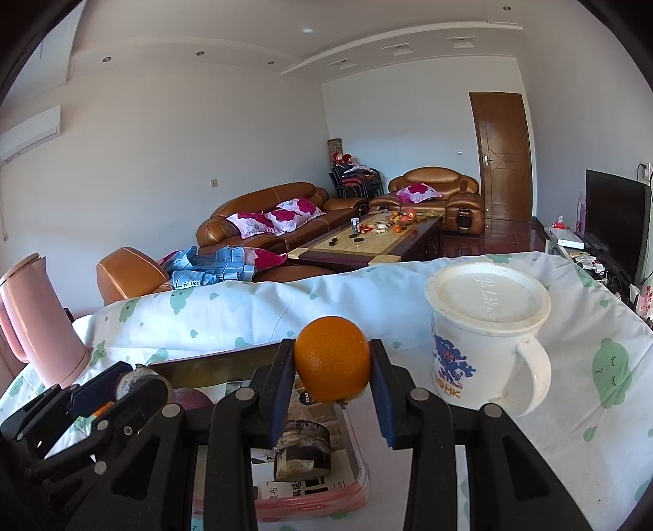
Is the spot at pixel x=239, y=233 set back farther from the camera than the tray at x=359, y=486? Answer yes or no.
yes
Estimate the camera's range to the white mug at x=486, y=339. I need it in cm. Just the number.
13
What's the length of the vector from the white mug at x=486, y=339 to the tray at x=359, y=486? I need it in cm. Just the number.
11
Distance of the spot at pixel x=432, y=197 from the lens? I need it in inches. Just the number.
118
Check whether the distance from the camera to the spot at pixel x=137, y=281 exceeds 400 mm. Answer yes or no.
yes
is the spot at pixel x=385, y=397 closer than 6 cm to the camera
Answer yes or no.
no
